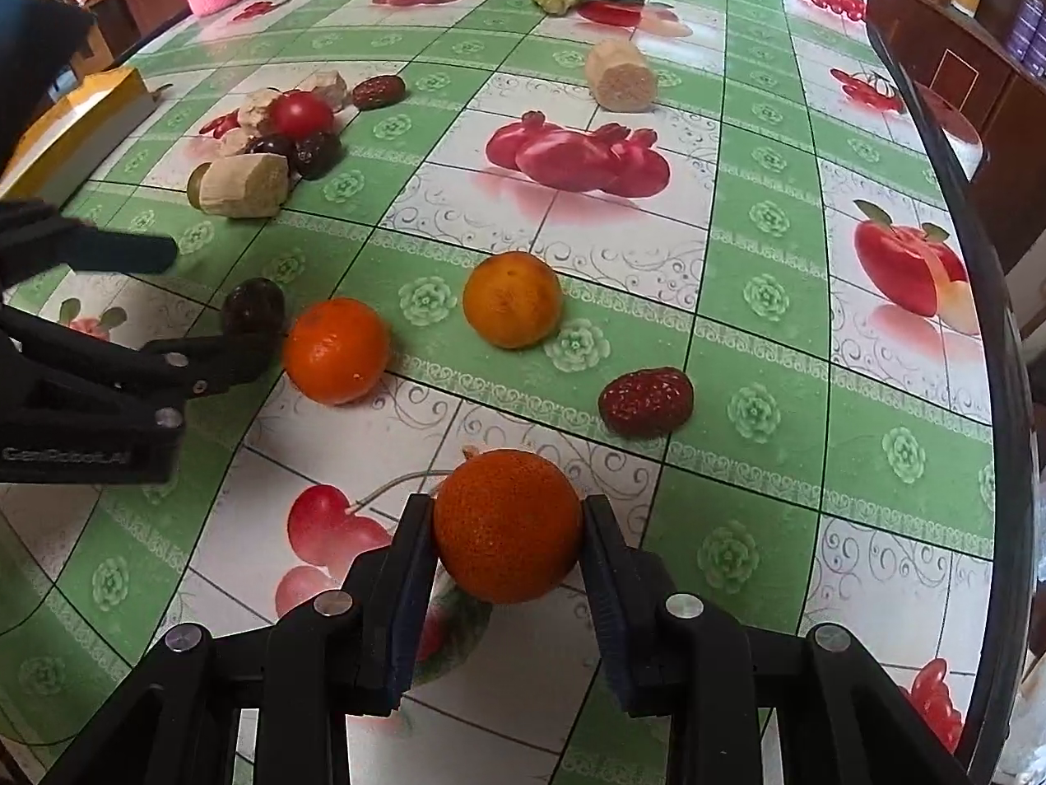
**Question:** Determine the physical width of the tangerine @ (508,517). Answer in millimeters. A rough figure will do. Write numbers in words.
**Answer:** Thirty-one millimetres

